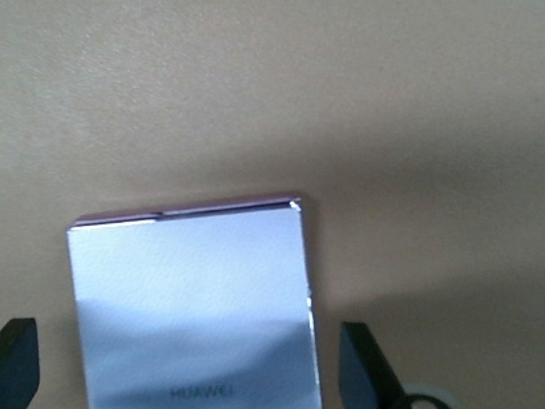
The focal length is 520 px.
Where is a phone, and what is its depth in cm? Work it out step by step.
Position in the image: (193, 292)
Edge pixels: (83, 351), (312, 328)
Apparent size = √((312 - 83)² + (351 - 328)²) = 230 px
True size ≈ 7.2 cm
Distance = focal length × true size / apparent size = 520 × 7.2 / 230 = 16.3 cm
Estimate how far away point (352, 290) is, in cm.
17.0
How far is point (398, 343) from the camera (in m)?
0.169
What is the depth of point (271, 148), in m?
0.171
